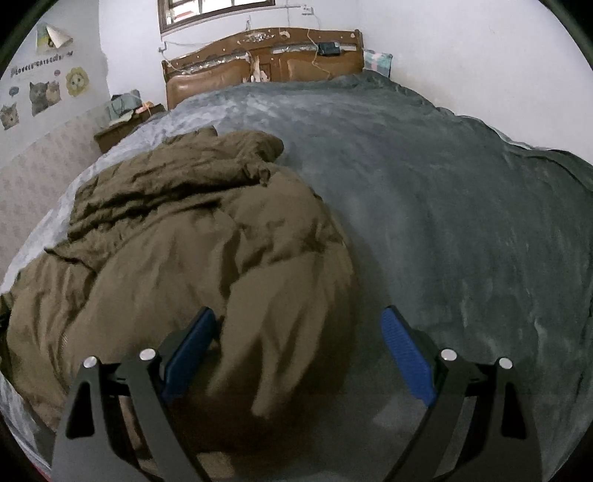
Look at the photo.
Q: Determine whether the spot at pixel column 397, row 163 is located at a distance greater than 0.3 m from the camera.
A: Yes
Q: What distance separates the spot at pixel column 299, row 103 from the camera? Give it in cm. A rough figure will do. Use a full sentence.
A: The z-distance from the camera to the spot at pixel column 299, row 103 is 87 cm.
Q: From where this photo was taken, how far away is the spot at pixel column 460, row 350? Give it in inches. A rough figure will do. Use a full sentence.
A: The estimated depth of the spot at pixel column 460, row 350 from the camera is 6 in.
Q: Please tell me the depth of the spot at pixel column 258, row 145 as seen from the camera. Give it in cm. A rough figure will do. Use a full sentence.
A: The camera is separated from the spot at pixel column 258, row 145 by 35 cm.
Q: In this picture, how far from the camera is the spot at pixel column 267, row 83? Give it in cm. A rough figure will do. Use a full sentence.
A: The spot at pixel column 267, row 83 lies at roughly 132 cm from the camera.
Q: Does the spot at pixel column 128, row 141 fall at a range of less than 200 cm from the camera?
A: Yes
